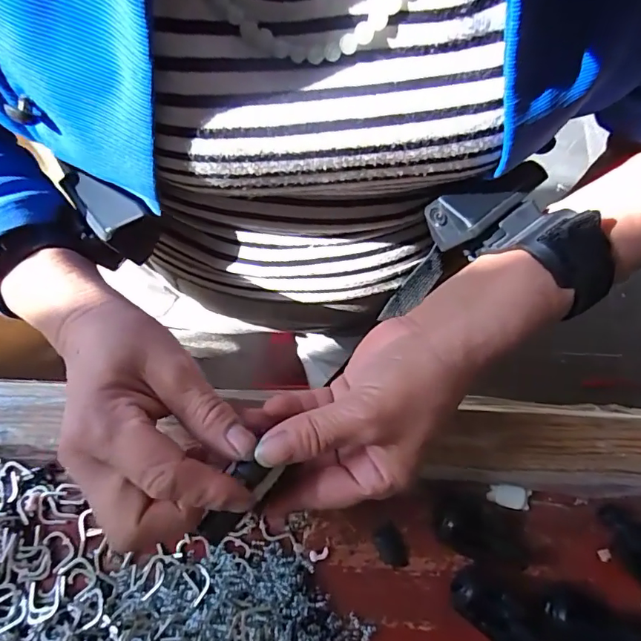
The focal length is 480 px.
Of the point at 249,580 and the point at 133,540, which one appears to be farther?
the point at 249,580

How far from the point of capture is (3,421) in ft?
0.907

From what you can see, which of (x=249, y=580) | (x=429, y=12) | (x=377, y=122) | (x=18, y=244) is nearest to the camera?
(x=429, y=12)

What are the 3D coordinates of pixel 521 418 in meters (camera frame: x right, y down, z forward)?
(0.118, 0.057, 0.282)

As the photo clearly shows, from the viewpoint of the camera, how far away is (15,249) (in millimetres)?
237

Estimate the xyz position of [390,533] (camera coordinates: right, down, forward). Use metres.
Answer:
(0.041, 0.125, 0.283)

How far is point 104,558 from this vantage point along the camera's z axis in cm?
27.1

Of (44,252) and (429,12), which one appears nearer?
(429,12)

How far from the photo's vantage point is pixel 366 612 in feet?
0.891

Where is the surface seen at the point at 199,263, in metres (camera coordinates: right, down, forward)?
(-0.078, -0.037, 0.311)

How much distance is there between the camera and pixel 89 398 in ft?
0.628

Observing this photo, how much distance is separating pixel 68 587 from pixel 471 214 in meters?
0.297

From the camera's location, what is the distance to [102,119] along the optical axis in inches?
7.68

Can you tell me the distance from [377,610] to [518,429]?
130mm

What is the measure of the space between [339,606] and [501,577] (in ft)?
0.298

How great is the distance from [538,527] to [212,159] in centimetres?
27.2

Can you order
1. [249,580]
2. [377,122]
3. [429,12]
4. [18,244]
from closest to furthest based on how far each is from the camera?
[429,12], [377,122], [18,244], [249,580]

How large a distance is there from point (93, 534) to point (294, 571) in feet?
0.381

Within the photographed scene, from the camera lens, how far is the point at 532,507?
288 millimetres

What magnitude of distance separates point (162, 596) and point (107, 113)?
0.241 m

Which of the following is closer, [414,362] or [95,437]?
[95,437]

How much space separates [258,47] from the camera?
188 millimetres

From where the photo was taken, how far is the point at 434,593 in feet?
0.903
